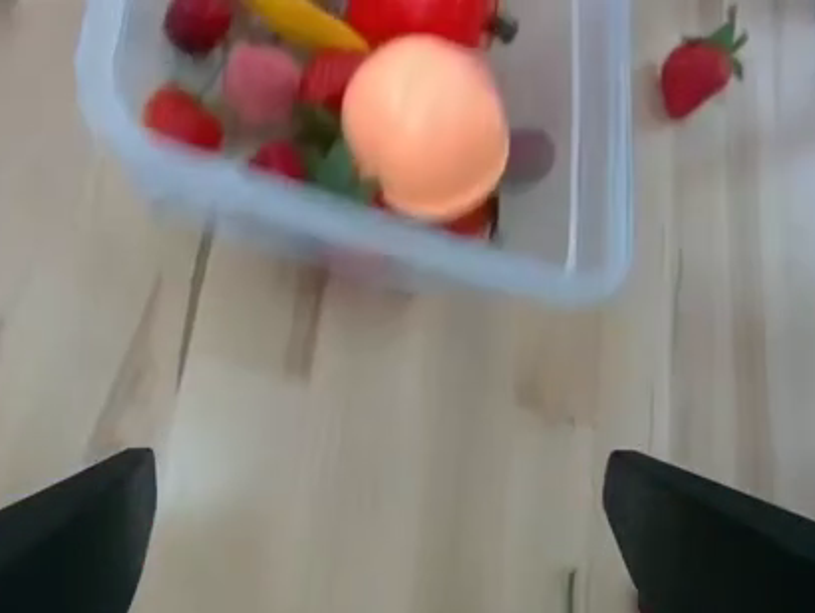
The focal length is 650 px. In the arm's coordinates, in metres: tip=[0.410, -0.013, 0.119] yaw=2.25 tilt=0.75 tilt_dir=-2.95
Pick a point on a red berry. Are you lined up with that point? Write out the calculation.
Red berry: pixel (181, 120)
Spot straight below the gripper: (221, 516)
Offset right in the image ≈ -0.027 m
Offset up in the image ≈ 0.119 m
Image right, in the arm's axes = (cos(yaw), sin(yaw)) = (cos(2.25), sin(2.25)) = (-0.628, 0.778)
Image up, in the arm's axes = (-sin(yaw), cos(yaw)) = (-0.778, -0.628)
Move = offset right · image right + offset up · image up = -0.027 · (-0.628, 0.778) + 0.119 · (-0.778, -0.628) = (-0.076, -0.096) m
Target = tip + move = (0.410, -0.013) + (-0.076, -0.096) = (0.334, -0.109) m
Distance to move = √((-0.076)² + (-0.096)²) = 0.122 m
Lined up (within 0.02 m)? 0.122 ≥ 0.02, so no
